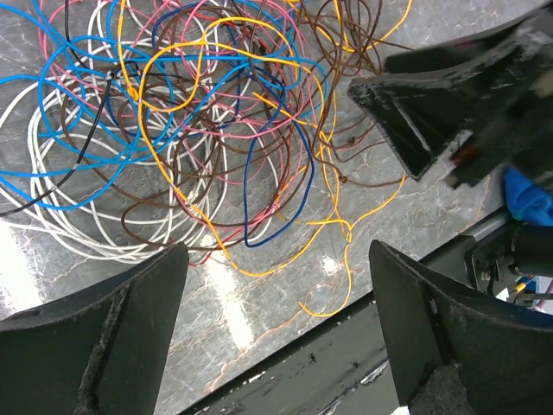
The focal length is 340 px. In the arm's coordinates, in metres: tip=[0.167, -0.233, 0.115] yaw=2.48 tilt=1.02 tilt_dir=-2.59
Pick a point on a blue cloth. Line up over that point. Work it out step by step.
Blue cloth: pixel (529, 202)
Going straight down, the gripper lands at: (207, 241)
Offset right in the image ≈ 0.396 m
Offset up in the image ≈ 0.035 m
Image right, in the arm's axes = (cos(yaw), sin(yaw)) = (cos(2.48), sin(2.48)) = (-0.789, 0.614)
Image up, in the arm's axes = (-sin(yaw), cos(yaw)) = (-0.614, -0.789)
Move = offset right × image right + offset up × image up = 0.396 × (-0.789, 0.614) + 0.035 × (-0.614, -0.789) = (-0.334, 0.216) m
Goal = tip + move = (0.167, -0.233) + (-0.334, 0.216) = (-0.167, -0.017) m
Distance to move = √((-0.334)² + 0.216²) = 0.398 m
Already lined up (within 0.02 m)? 0.398 ≥ 0.02, so no
